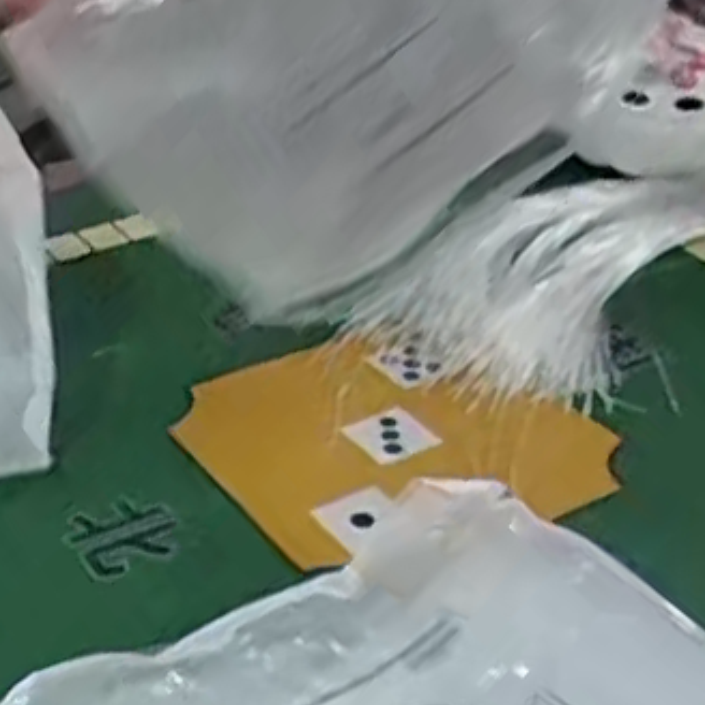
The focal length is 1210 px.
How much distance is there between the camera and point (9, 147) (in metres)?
0.81

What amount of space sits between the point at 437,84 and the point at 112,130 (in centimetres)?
20.6

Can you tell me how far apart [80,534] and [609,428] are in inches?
12.78

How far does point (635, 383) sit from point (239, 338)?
0.810 feet

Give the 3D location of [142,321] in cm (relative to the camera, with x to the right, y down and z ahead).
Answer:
(-13.2, -2.0, 75.8)

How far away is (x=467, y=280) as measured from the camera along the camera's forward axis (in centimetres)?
87.2

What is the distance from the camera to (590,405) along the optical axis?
2.516 ft

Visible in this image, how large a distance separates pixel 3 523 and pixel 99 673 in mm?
139

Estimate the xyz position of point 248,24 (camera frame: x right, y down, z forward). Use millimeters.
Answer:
(-62, -194, 723)

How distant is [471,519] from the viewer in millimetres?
565

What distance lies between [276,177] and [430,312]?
0.15 metres

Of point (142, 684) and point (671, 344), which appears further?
point (671, 344)

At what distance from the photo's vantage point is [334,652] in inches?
21.68

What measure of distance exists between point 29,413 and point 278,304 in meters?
0.18

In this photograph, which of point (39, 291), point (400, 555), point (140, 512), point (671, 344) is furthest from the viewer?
point (671, 344)

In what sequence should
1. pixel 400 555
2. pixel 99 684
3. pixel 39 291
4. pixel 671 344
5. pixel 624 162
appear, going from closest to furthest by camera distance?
pixel 99 684, pixel 400 555, pixel 39 291, pixel 671 344, pixel 624 162

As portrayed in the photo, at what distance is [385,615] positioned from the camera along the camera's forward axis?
55.9cm

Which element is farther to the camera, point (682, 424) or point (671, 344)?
point (671, 344)

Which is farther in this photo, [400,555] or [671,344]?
[671,344]

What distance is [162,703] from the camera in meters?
0.51

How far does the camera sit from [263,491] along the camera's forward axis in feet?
2.24

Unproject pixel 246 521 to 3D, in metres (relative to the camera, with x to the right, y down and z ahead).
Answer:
(-0.057, 0.091, 0.647)

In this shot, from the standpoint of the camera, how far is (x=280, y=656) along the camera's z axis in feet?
1.79
